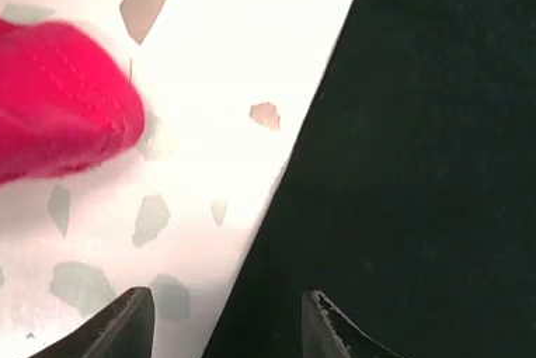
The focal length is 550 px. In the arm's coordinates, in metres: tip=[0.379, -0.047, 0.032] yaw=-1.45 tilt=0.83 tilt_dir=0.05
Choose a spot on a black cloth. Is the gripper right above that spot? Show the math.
Black cloth: at (486, 193)
Spot straight below the gripper: (223, 288)
Error right in the image ≈ 0.085 m
Error up in the image ≈ 0.030 m
Image right, in the arm's axes = (cos(yaw), sin(yaw)) = (cos(-1.45), sin(-1.45)) = (0.121, -0.993)
Image up, in the arm's axes = (-sin(yaw), cos(yaw)) = (0.993, 0.121)
Move = error right × image right + error up × image up = 0.085 × (0.121, -0.993) + 0.030 × (0.993, 0.121) = (0.040, -0.081) m
Target = tip + move = (0.379, -0.047) + (0.040, -0.081) = (0.419, -0.128) m
Length of the move = √(0.040² + (-0.081)²) = 0.090 m
Lined up (within 0.02 m)? 0.090 ≥ 0.02, so no
